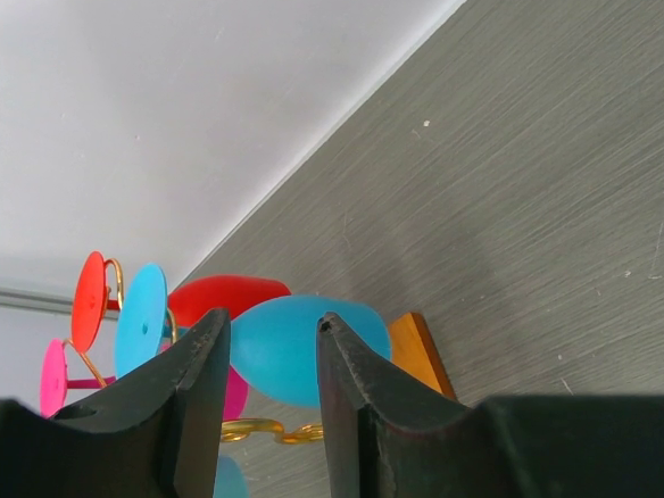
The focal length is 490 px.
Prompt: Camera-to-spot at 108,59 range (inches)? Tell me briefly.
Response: Depth: 22.5in.

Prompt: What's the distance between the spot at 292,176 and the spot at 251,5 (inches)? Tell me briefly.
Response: They're about 10.9in apart.

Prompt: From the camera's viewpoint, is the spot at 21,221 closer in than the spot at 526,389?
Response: no

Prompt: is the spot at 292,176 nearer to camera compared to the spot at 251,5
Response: no

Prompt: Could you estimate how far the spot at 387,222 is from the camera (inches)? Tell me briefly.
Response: 24.3in from the camera.

